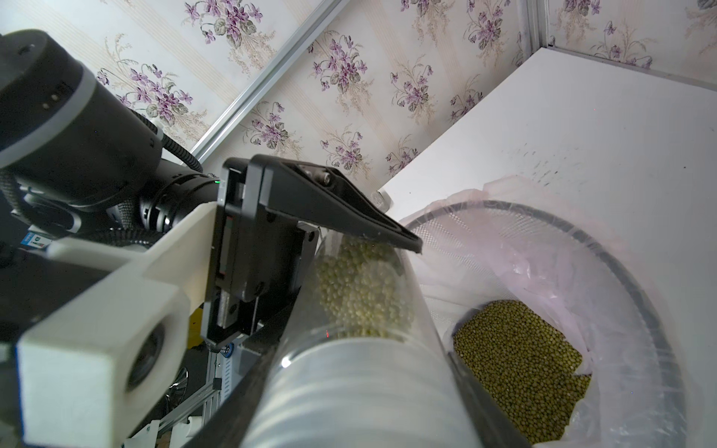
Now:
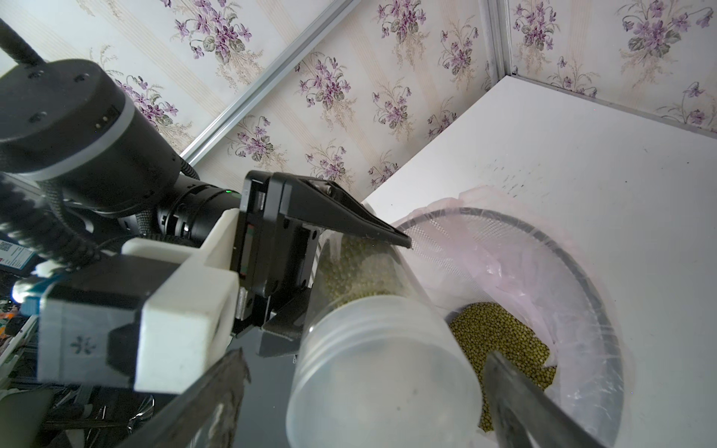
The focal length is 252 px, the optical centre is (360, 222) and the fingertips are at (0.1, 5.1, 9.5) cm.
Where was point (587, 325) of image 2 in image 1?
[639, 347]
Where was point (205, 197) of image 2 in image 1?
[189, 188]
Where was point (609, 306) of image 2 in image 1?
[668, 326]
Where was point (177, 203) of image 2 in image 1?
[160, 194]
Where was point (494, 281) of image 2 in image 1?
[522, 281]
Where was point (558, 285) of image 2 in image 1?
[601, 295]
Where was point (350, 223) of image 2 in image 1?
[345, 220]
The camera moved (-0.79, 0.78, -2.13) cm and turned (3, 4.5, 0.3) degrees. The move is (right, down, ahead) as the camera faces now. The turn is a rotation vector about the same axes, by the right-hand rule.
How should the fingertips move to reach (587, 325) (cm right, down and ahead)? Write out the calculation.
In image 1: (639, 347)
Lens distortion: small
Corrected for the turn = (639, 347) rotated by (-3, -4.5, -0.3) degrees = (605, 352)
Parallax in y = 352 − 325 = 27 px
Pixels from centre = 352 − 222 = 130 px
Depth = (focal length × move down − pixels from centre × move ahead) / parallax = (252 × 0.78 − 130 × (-2.13)) / 27 = (196.56 − (-276.9)) / 27 = 473.46 / 27 = 17.5 cm
Right of the camera ≈ 15.8 cm
Down from the camera ≈ 6.8 cm
From the fingertips = (right, down, depth) − fingertips = (15.8, 6.8, 17.5) − (0.1, 5.1, 9.5) = (15.7, 1.7, 8.0) cm
Would the fingertips close on that exact spot? no
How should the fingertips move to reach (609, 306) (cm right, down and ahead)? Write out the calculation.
In image 1: (668, 326)
Lens distortion: small
Corrected for the turn = (668, 326) rotated by (-3, -4.5, -0.3) degrees = (629, 331)
Parallax in y = 331 − 306 = 25 px
Pixels from centre = 331 − 222 = 109 px
Depth = (focal length × move down − pixels from centre × move ahead) / parallax = (252 × 0.78 − 109 × (-2.13)) / 25 = (196.56 − (-232.17)) / 25 = 428.73 / 25 = 17.1 cm
Right of the camera ≈ 16.9 cm
Down from the camera ≈ 5.4 cm
From the fingertips = (right, down, depth) − fingertips = (16.9, 5.4, 17.1) − (0.1, 5.1, 9.5) = (16.8, 0.3, 7.6) cm
Would the fingertips close on that exact spot? no
